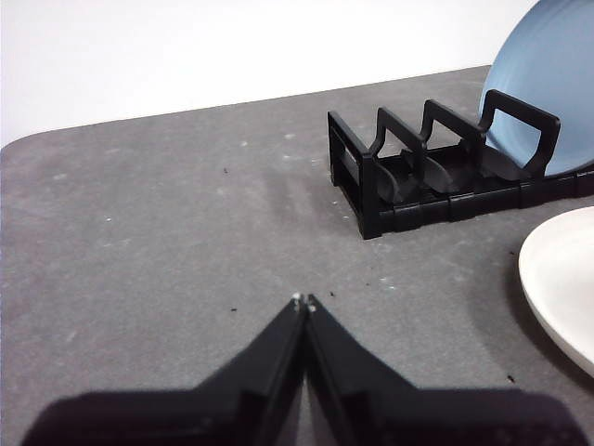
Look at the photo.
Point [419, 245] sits 35.4 cm from the camera.
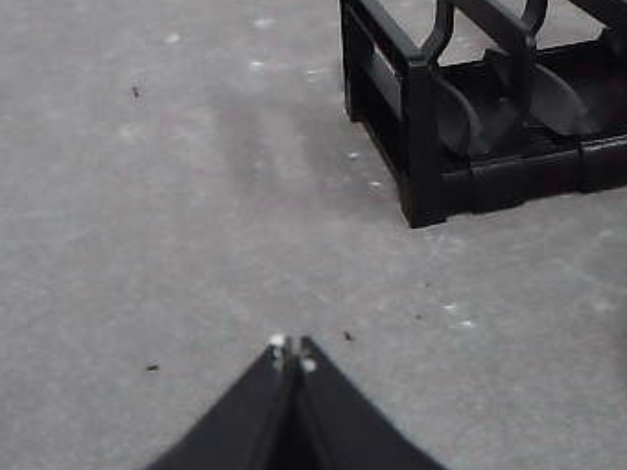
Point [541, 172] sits 37.5 cm from the camera.
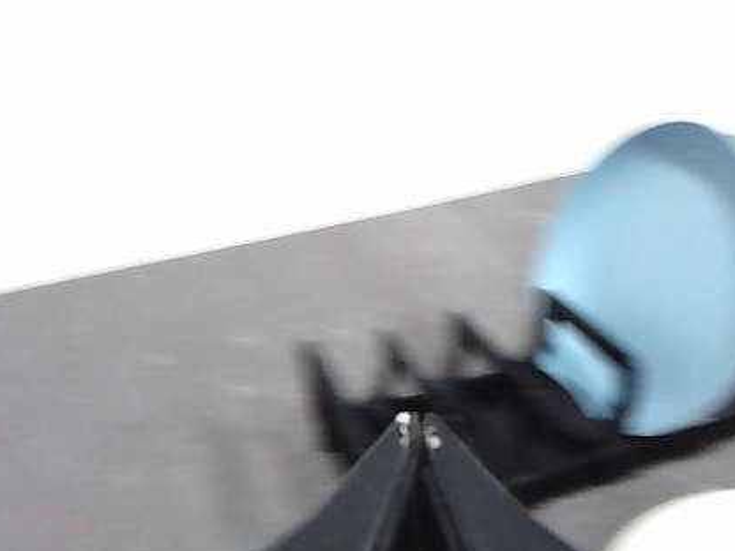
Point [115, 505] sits 49.9 cm from the camera.
